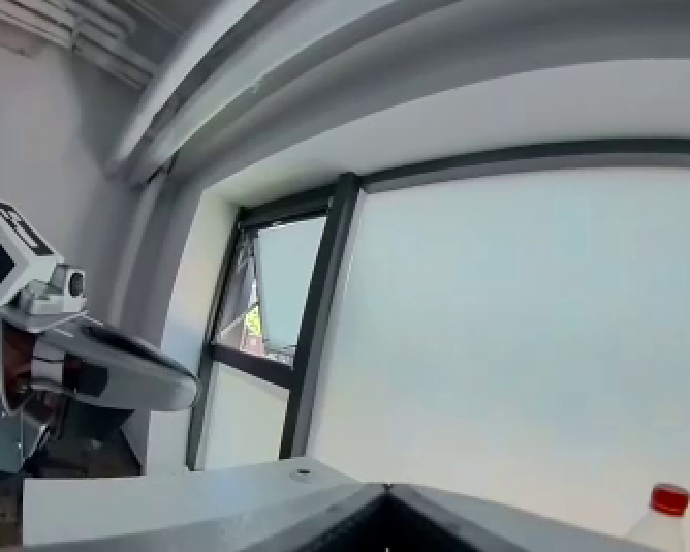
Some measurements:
The distance from the camera to the spot at pixel x=478, y=302 comes out to 896 mm.
In the real scene, the spot at pixel x=377, y=296 and the spot at pixel x=259, y=65 are separated by 963 mm, point to point.
In camera coordinates, the spot at pixel x=596, y=410 has a depth of 580 mm.
The distance of the spot at pixel x=478, y=302 from the spot at pixel x=534, y=443 is about 444 mm.
Along the camera's viewing axis, the spot at pixel x=534, y=443 is 653 mm out.
